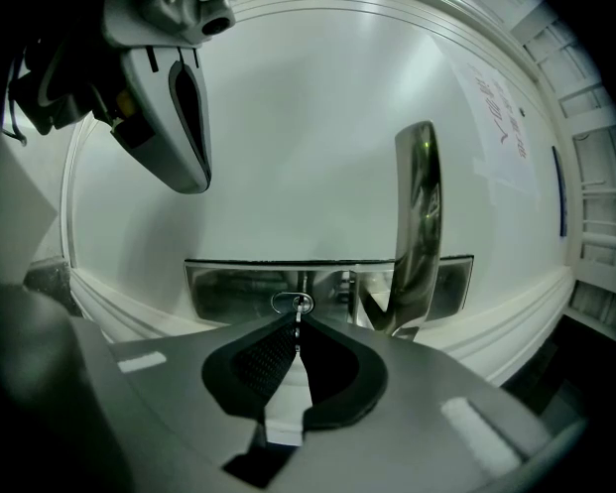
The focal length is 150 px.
The keyhole near (287, 304) is at a depth of 13 cm.
In the real scene, the keyhole near (287, 304) and the lock plate near (238, 288) are separated by 5 cm, point to point.
The real-world distance between the spot at pixel (296, 221) and the spot at pixel (295, 146) is approximately 7 cm.
The spot at pixel (295, 146) has a depth from the camera of 12 cm.
The estimated depth of the lock plate near (238, 288) from the camera is 13 cm.
The depth of the spot at pixel (257, 280) is 13 cm.
